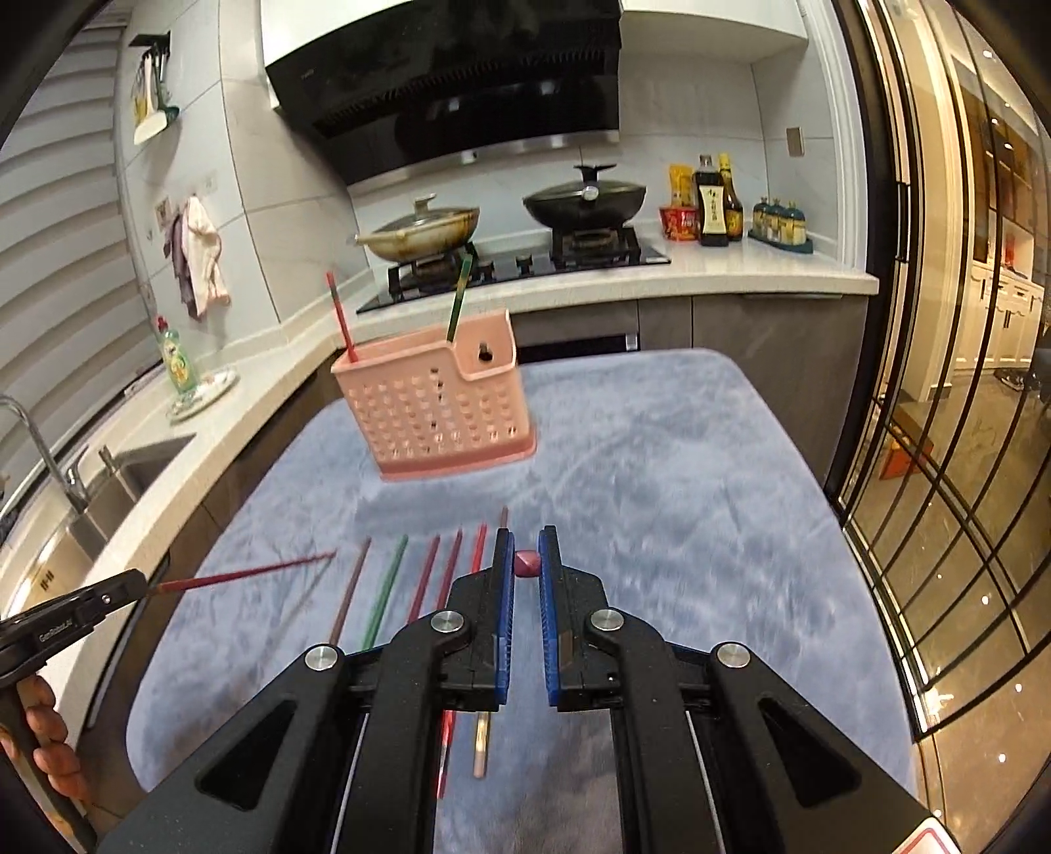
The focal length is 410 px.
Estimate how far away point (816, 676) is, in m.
0.18
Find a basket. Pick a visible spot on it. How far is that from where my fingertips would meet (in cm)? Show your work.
Where the fingertips would meet: at (531, 553), depth ≈ 12.9 cm
Basket: at (437, 407), depth ≈ 39.7 cm
Forward = object depth − fingertip depth = 39.7 − 12.9 = 26.8 cm
Right of the fingertips ≈ -9.2 cm
Down from the fingertips ≈ -7.0 cm
Total distance = √(forward² + right² + down²) = √(26.8² + (-9.2)² + (-7.0)²) = 29.2 cm
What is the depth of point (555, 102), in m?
0.86
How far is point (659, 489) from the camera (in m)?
0.36
